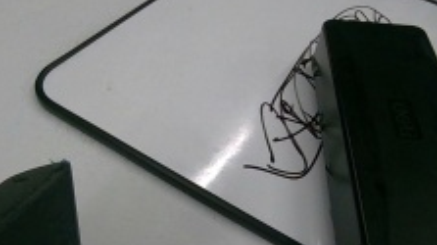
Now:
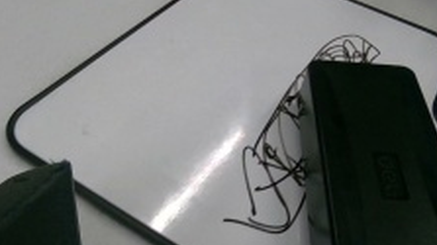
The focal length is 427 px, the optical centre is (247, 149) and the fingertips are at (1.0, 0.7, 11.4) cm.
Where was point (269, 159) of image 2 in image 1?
[286, 114]
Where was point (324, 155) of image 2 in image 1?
[341, 102]
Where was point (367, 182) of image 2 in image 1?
[382, 124]
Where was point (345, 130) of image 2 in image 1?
[361, 80]
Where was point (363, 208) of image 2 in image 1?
[379, 145]
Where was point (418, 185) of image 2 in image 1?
[431, 127]
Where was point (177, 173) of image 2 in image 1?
[198, 125]
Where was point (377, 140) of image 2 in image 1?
[391, 89]
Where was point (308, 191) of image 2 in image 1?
[324, 141]
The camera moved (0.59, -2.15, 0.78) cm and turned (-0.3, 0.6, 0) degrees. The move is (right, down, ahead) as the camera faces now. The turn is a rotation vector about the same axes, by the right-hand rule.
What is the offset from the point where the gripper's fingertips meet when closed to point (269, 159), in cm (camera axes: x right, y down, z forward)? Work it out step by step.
Match in image 1: (286, 114)
Lens distortion: small
Without the rotation = (286, 114) rotated by (0.3, -0.6, 0) degrees = (282, 112)
Disparity in y = 112 - 159 = -47 px
Pixels from centre = 112 - 149 = -37 px
Depth = (focal length * move down - pixels from centre * move ahead) / disparity = (427 * (-2.15) - (-37) * 0.78) / (-47) = (-918.05 - (-28.86)) / (-47) = -889.19 / (-47) = 18.9 cm
Right of the camera = (x - centre x) * depth / focal length = (269 - 247) * 18.9 / 427 = 1.0 cm
Down from the camera = (y - centre y) * depth / focal length = (159 - 149) * 18.9 / 427 = 0.4 cm
Offset = (right, down, depth) - fingertips = (1.0, 0.4, 18.9) - (1.0, 0.7, 11.4) = (0.0, -0.3, 7.5) cm
If I closed now, would that point be between the fingertips? no
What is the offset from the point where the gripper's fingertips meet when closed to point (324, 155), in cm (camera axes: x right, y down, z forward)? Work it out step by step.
Match in image 1: (341, 102)
Lens distortion: small
Without the rotation = (341, 102) rotated by (0.3, -0.6, 0) degrees = (336, 100)
Disparity in y = 100 - 155 = -55 px
Pixels from centre = 100 - 149 = -49 px
Depth = (focal length * move down - pixels from centre * move ahead) / disparity = (427 * (-2.15) - (-49) * 0.78) / (-55) = (-918.05 - (-38.22)) / (-55) = -879.83 / (-55) = 16.0 cm
Right of the camera = (x - centre x) * depth / focal length = (324 - 247) * 16.0 / 427 = 2.9 cm
Down from the camera = (y - centre y) * depth / focal length = (155 - 149) * 16.0 / 427 = 0.2 cm
Offset = (right, down, depth) - fingertips = (2.9, 0.2, 16.0) - (1.0, 0.7, 11.4) = (1.9, -0.5, 4.6) cm
If I closed now, would that point be between the fingertips? no
